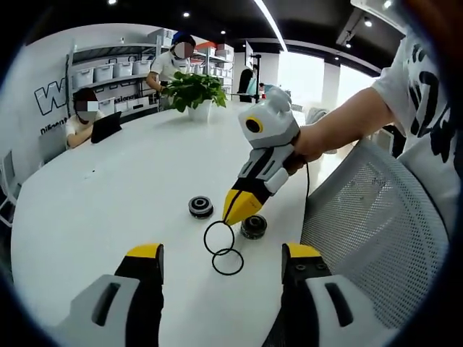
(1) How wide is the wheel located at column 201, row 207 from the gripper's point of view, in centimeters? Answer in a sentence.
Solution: The breadth of the wheel located at column 201, row 207 is about 4 centimeters.
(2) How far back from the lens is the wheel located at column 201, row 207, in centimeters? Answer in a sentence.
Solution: The range from the camera to the wheel located at column 201, row 207 is 26 centimeters.
